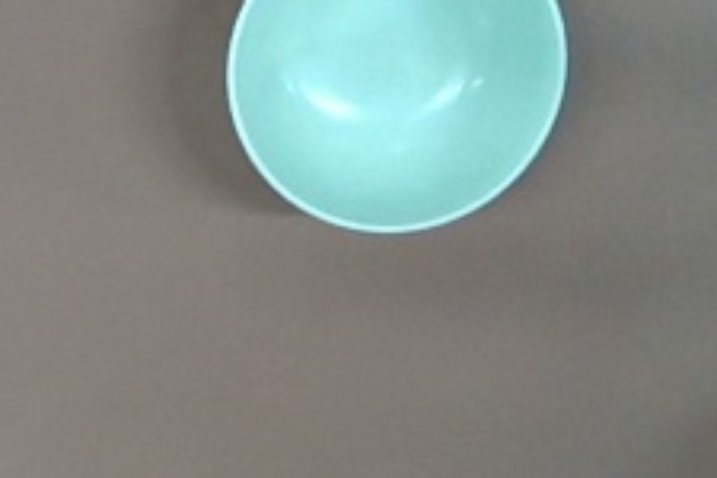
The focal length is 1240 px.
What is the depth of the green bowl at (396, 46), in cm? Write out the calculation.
Actual size ≈ 13.7 cm
Edges: (227, 66), (565, 66)
Size in the image = 565 - 227 = 338 px
Depth = focal length * actual size / size in the image = 1240 * 13.7 / 338 = 50.3 cm
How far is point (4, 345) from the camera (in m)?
0.59
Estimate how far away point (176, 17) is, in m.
0.54
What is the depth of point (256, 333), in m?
0.59
